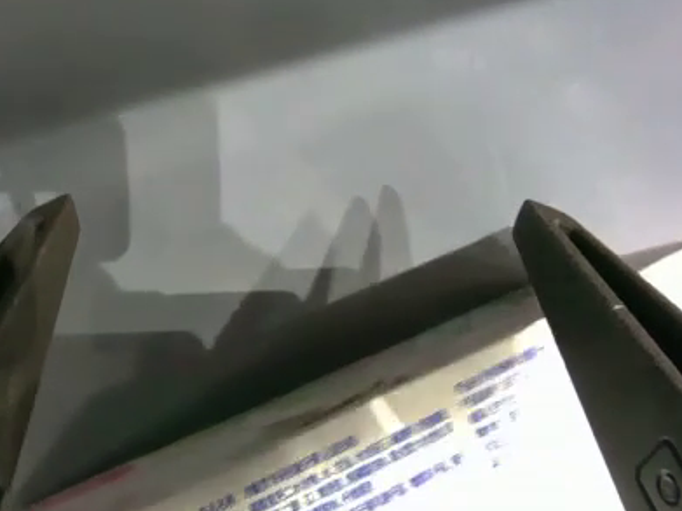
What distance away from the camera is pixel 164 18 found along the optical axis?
0.177 metres

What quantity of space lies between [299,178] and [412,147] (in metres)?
0.041

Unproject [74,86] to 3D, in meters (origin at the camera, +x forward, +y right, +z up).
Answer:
(0.161, -0.079, 0.050)

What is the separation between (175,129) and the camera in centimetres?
16.8

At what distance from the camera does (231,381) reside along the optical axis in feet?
0.518

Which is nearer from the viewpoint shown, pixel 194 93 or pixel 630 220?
pixel 194 93

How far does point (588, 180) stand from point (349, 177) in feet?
0.288

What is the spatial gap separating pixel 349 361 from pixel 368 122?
3.04 inches

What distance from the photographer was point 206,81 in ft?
0.577

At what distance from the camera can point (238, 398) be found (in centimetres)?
15.8

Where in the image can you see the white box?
[400,426]

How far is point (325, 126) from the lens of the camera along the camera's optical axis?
185 millimetres

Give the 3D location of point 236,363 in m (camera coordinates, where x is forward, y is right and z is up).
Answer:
(0.159, -0.029, -0.030)

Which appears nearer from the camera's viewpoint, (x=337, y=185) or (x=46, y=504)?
(x=46, y=504)

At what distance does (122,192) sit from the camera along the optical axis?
0.517 feet

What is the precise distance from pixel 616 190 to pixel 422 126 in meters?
0.074

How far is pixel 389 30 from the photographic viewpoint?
205 millimetres

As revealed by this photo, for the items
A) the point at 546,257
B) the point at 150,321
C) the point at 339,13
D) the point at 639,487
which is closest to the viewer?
the point at 639,487
